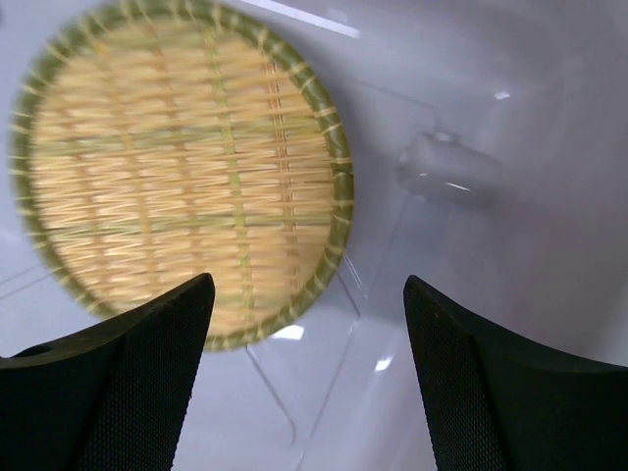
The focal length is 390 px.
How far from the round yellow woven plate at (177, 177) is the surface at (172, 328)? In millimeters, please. Estimated: 106 millimeters.
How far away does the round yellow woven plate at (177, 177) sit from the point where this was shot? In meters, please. About 0.194 meters.
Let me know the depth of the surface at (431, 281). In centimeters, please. It's 22.2 centimeters away.
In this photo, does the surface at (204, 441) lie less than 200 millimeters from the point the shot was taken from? no
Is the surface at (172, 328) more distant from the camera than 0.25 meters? no
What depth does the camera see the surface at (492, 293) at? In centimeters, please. 22.3 centimeters.
